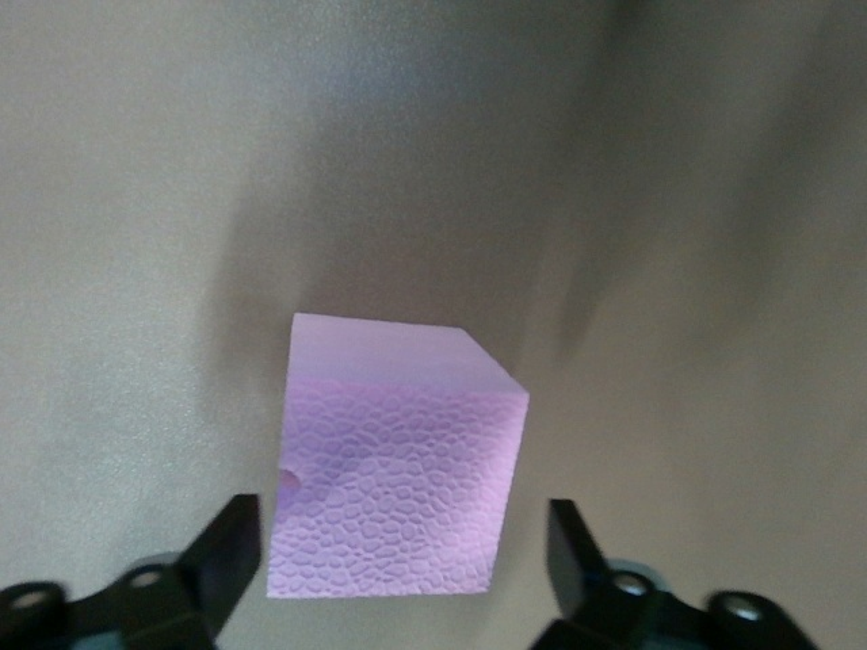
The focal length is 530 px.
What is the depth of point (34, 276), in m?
0.158
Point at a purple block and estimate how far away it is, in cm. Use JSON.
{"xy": [404, 419], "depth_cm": 12.8}
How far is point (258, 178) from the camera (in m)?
0.164
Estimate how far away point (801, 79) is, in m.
0.194
